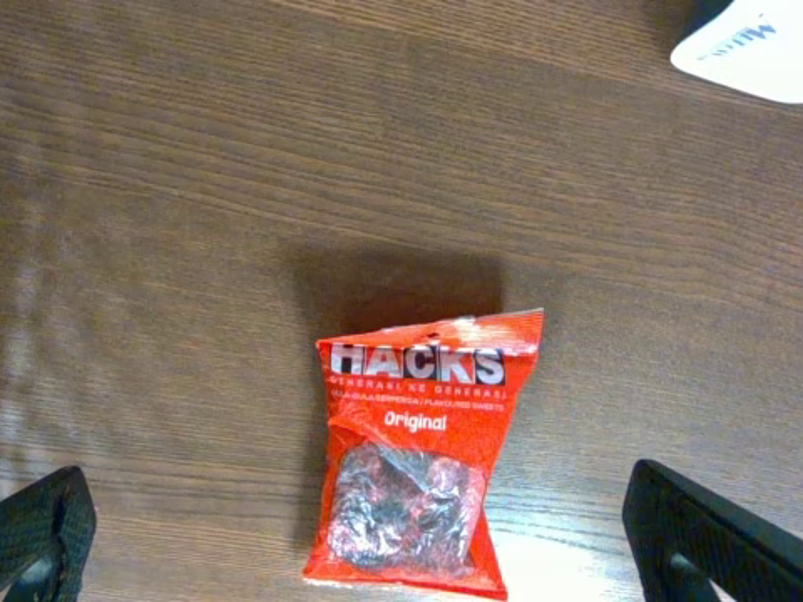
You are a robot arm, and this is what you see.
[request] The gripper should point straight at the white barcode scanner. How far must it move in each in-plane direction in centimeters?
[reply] right: 19.9, up: 6.7
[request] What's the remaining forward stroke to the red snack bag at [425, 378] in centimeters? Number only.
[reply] 15.7
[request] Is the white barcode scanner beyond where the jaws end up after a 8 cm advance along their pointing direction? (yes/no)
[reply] yes
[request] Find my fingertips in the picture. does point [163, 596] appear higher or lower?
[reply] lower
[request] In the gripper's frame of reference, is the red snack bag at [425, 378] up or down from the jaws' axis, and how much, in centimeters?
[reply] down: 8.2
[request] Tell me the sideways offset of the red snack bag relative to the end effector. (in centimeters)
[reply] right: 3.1
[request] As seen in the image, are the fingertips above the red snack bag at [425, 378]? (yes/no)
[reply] no
